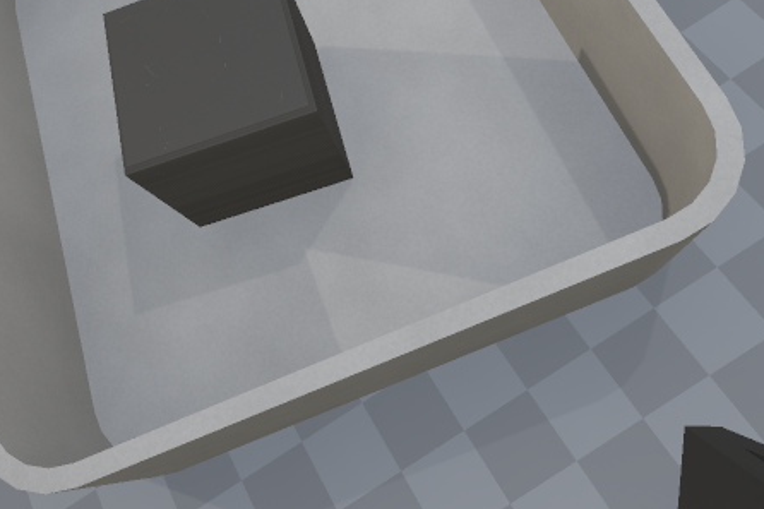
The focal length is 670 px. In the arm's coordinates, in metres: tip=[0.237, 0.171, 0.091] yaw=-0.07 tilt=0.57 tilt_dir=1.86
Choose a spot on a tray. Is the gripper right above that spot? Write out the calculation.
Tray: at (429, 69)
Spot straight below the gripper: (388, 459)
Error right in the picture ≈ 0.015 m
Error up in the picture ≈ 0.097 m
Picture right, in the arm's axes = (cos(yaw), sin(yaw)) = (cos(-0.07), sin(-0.07)) = (0.998, -0.070)
Picture up, in the arm's axes = (-sin(yaw), cos(yaw)) = (0.070, 0.998)
Move = error right × picture right + error up × picture up = 0.015 × (0.998, -0.070) + 0.097 × (0.070, 0.998) = (0.022, 0.096) m
Target = tip + move = (0.237, 0.171) + (0.022, 0.096) = (0.259, 0.267) m
Distance to move = √(0.022² + 0.096²) = 0.098 m
Lined up (within 0.02 m)? 0.098 ≥ 0.02, so no
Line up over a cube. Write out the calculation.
Cube: at (223, 95)
Spot straight below the gripper: (388, 459)
Error right in the picture ≈ -0.026 m
Error up in the picture ≈ 0.072 m
Picture right, in the arm's axes = (cos(yaw), sin(yaw)) = (cos(-0.07), sin(-0.07)) = (0.998, -0.070)
Picture up, in the arm's axes = (-sin(yaw), cos(yaw)) = (0.070, 0.998)
Move = error right × picture right + error up × picture up = -0.026 × (0.998, -0.070) + 0.072 × (0.070, 0.998) = (-0.021, 0.074) m
Target = tip + move = (0.237, 0.171) + (-0.021, 0.074) = (0.216, 0.245) m
Distance to move = √((-0.021)² + 0.074²) = 0.077 m
Lined up before the move (within 0.02 m)? 0.077 ≥ 0.02, so no
